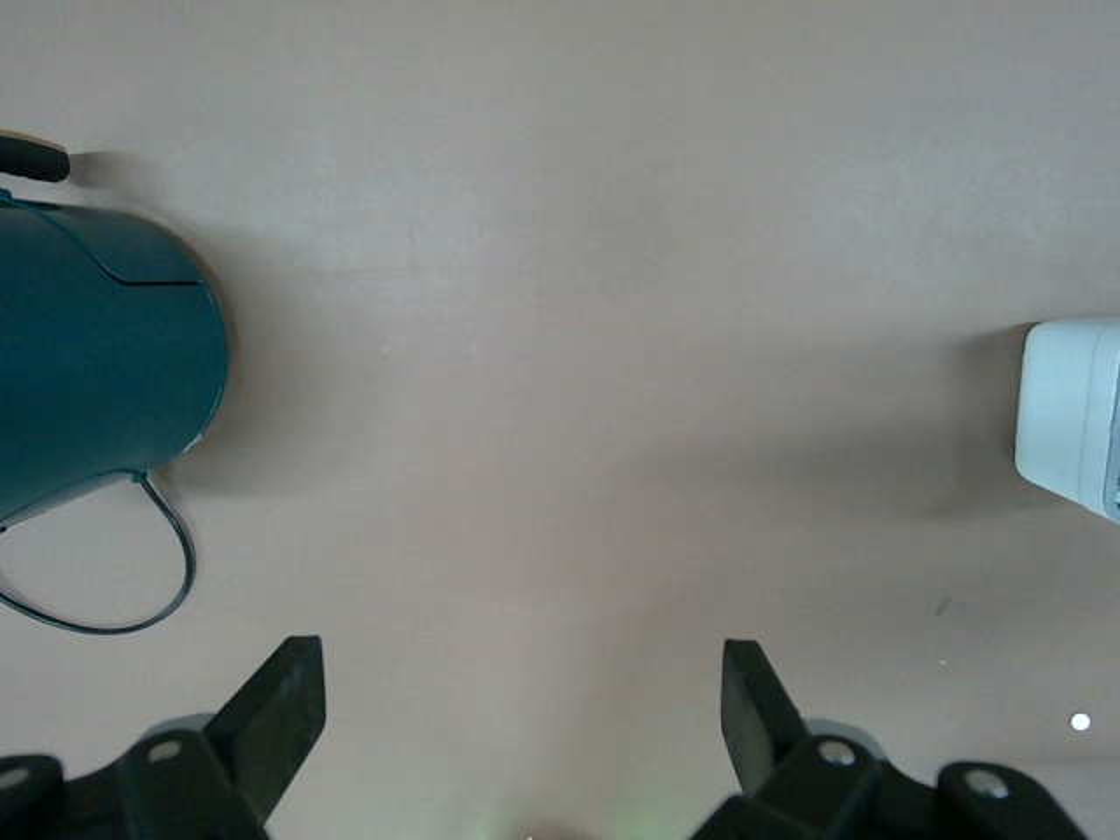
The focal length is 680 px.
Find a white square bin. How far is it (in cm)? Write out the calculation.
Position in the image: (1068, 429)
Endpoints: (1067, 321), (1067, 497)
Size in pixels = 497 - 321 = 176 px
Physical size ≈ 13.9 cm
Depth = focal length * physical size / size in pixels = 680 * 13.9 / 176 = 53.7 cm
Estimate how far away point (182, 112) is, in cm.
55.9
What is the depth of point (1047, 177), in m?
0.557
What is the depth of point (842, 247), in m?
0.572
